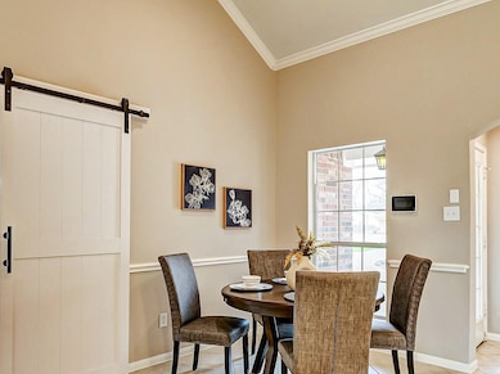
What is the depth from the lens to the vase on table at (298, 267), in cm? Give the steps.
Opposite edges: (286, 284), (311, 260)
True span parallel to the image plane ≈ 25.6 cm
Apparent span = √((311 − 286)² + (284 − 260)²) = 35 px
Focal length ≈ 390 px
Distance = focal length × true span / apparent span = 390 × 25.6 / 35 = 285.3 cm
